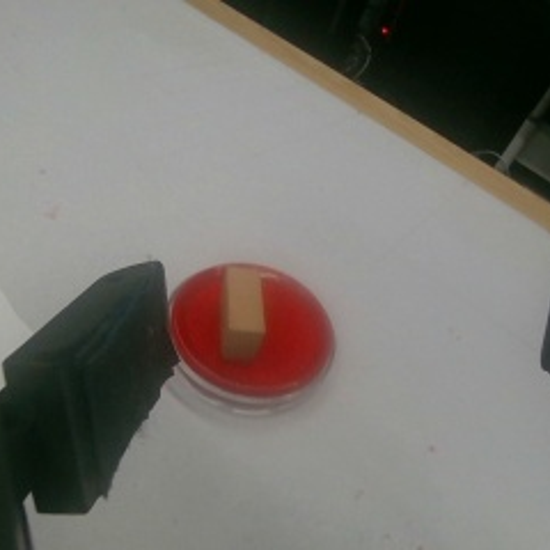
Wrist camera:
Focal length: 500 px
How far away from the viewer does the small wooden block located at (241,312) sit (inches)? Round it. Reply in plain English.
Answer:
The depth of the small wooden block located at (241,312) is 8in.
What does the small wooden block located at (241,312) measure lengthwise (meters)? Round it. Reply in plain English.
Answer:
The true length of the small wooden block located at (241,312), not its pixel size, is 0.04m.
